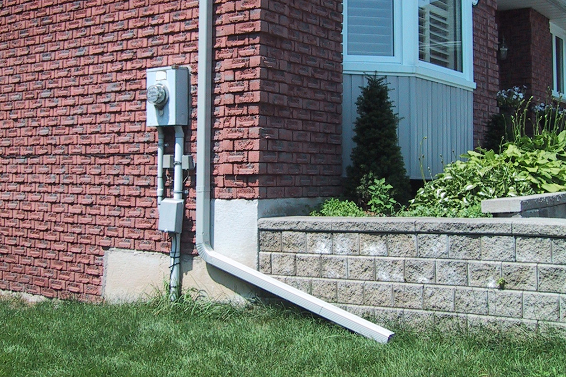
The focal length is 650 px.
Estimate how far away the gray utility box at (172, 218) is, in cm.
554.7
